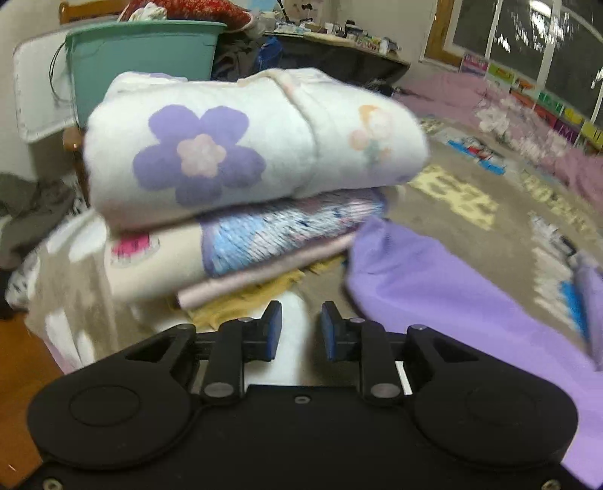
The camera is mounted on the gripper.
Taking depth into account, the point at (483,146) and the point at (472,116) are 18.2 in apart.
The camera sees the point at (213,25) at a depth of 25.3 in.
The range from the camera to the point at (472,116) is 43.0 in.
